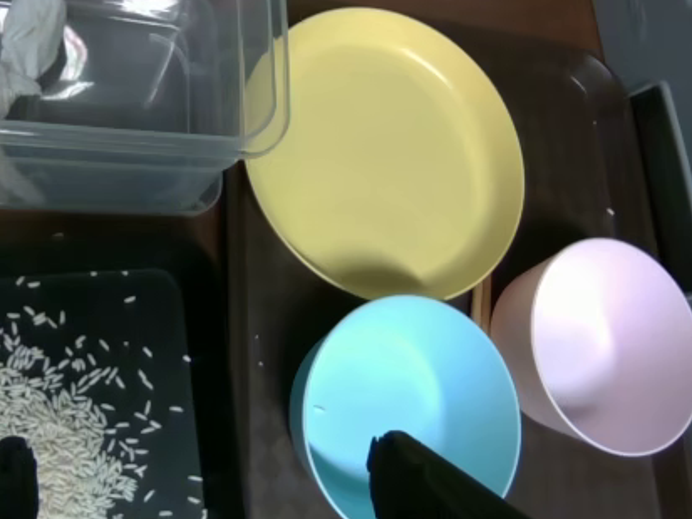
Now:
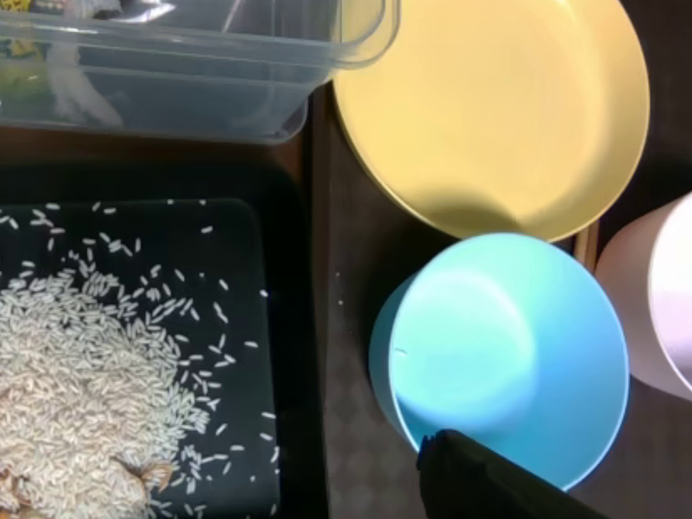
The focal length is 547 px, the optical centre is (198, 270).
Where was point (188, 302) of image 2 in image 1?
[113, 370]
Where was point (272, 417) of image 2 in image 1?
[199, 480]
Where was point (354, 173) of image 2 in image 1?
[269, 240]
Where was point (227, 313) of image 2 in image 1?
[151, 380]
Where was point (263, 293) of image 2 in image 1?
[186, 359]
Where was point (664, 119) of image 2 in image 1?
[539, 184]
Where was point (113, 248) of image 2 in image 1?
[37, 321]
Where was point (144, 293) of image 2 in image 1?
[70, 364]
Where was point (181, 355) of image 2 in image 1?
[108, 424]
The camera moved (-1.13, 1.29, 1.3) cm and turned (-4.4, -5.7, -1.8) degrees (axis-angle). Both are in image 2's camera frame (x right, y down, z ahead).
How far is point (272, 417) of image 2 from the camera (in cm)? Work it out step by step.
In image 1: (199, 480)
Lens distortion: small
Without the rotation = (199, 480) rotated by (4.4, 5.7, 1.8) degrees = (247, 435)
Shift in x = 247 − 272 = -25 px
Pixels from centre = 247 − 198 = 49 px
Depth = (focal length × move right − pixels from centre × move ahead) ÷ shift = (547 × (-1.13) − 49 × 1.3) ÷ (-25) = (-618.11 − 63.7) ÷ (-25) = -681.81 ÷ (-25) = 27.3 cm
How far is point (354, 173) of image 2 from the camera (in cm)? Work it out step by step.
In image 1: (269, 240)
Lens distortion: small
Without the rotation = (269, 240) rotated by (4.4, 5.7, 1.8) degrees = (328, 200)
Shift in y = 200 − 173 = 27 px
Pixels from centre = 200 − 270 = -70 px
Depth = (focal length × move down − pixels from centre × move ahead) ÷ shift = (547 × 1.29 − (-70) × 1.3) ÷ 27 = (705.63 − (-91)) ÷ 27 = 796.63 ÷ 27 = 29.5 cm
